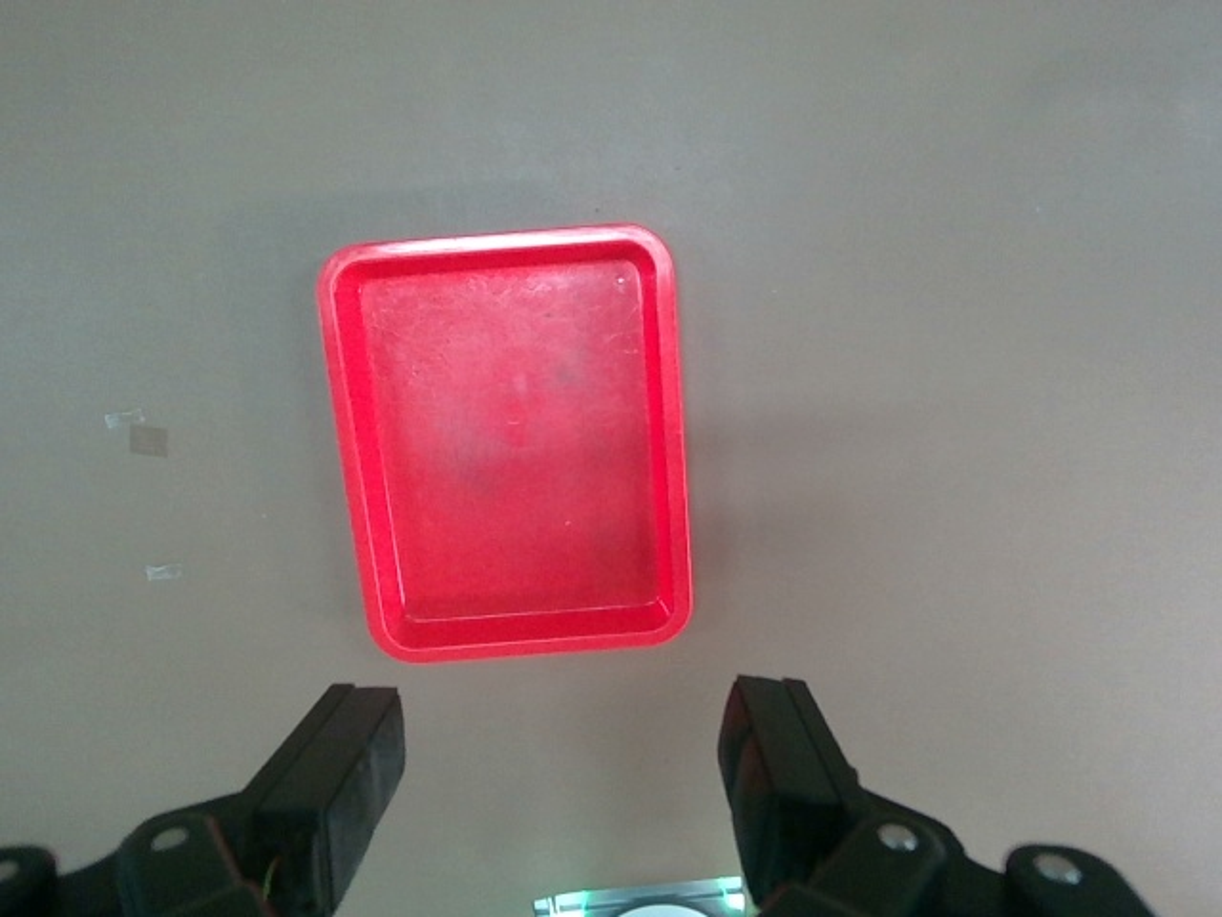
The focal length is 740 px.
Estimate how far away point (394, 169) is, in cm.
55.0
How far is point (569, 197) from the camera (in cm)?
55.6
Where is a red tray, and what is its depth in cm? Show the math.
Location: (506, 440)
Edges: (493, 235), (523, 654)
Apparent size = sqrt((523 - 493)^2 + (654 - 235)^2) = 420 px
Physical size: about 33.1 cm
Depth = focal length * physical size / apparent size = 740 * 33.1 / 420 = 58.3 cm
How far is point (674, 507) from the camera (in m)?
0.58
